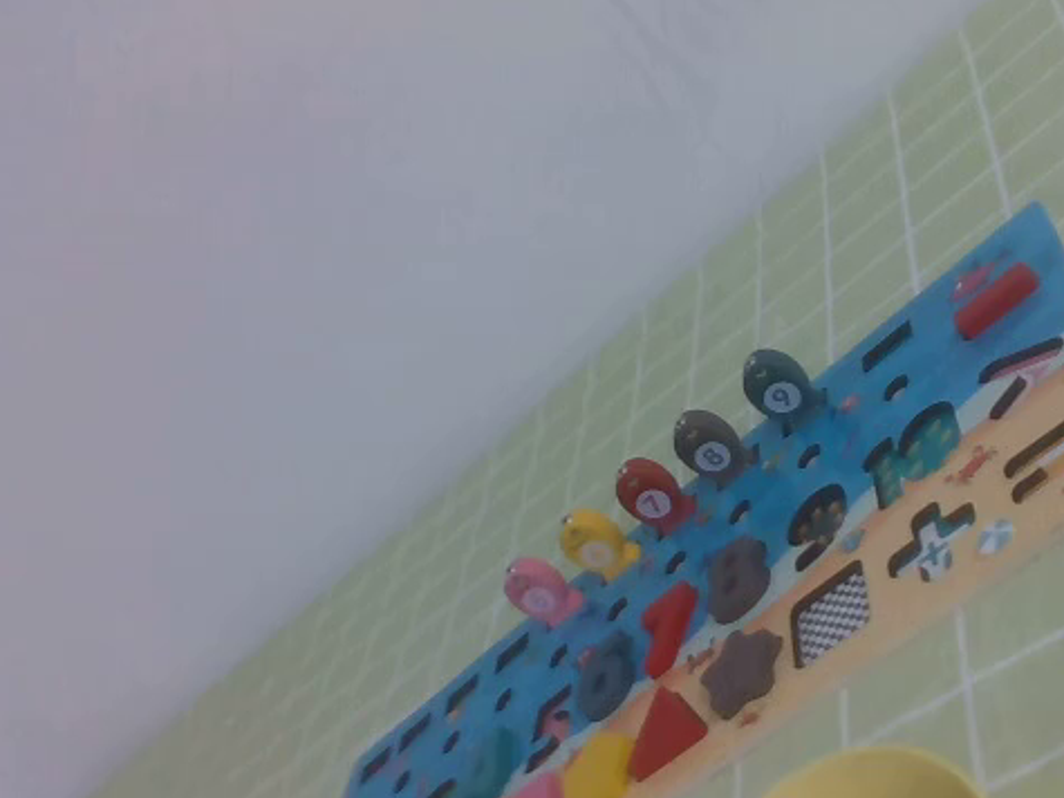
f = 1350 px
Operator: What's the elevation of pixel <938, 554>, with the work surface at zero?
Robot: ~0.0 cm.
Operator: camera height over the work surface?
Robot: ~25.5 cm.
